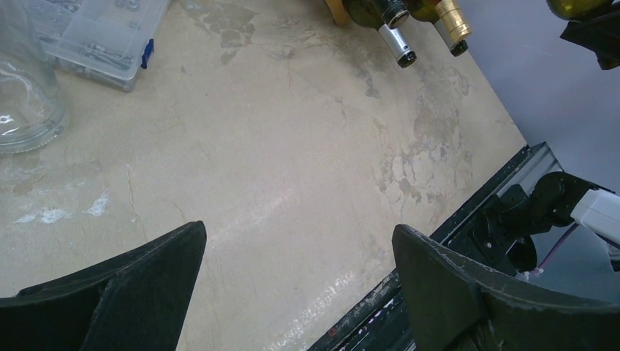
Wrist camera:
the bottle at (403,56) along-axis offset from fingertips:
36.6 cm.
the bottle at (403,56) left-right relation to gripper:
Right.
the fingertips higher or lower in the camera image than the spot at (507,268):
Higher.
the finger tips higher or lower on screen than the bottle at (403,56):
Lower.
